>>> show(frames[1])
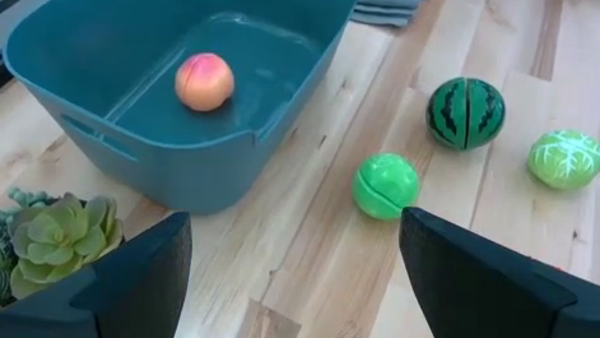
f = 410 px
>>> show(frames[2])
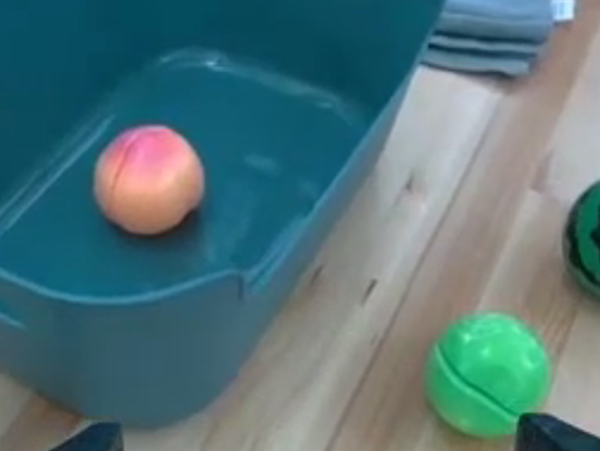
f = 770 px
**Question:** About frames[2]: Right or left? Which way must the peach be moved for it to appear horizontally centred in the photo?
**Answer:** right

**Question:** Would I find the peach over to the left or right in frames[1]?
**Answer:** left

